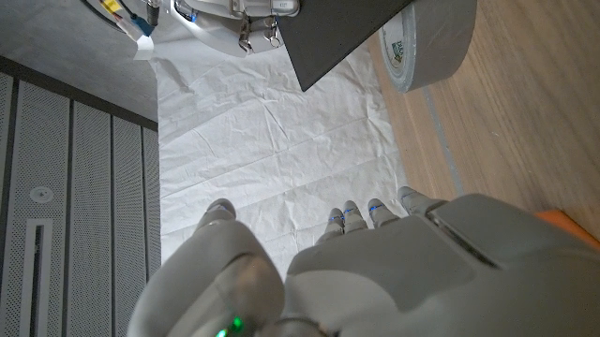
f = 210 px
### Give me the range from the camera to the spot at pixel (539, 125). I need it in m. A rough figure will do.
around 0.15 metres

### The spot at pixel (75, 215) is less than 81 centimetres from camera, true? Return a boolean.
false

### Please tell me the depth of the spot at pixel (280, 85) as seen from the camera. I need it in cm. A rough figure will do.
around 69 centimetres

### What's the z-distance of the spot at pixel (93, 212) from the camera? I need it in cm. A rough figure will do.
around 116 centimetres

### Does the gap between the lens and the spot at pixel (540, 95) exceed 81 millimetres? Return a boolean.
true

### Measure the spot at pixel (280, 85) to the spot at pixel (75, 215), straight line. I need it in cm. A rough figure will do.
around 126 centimetres

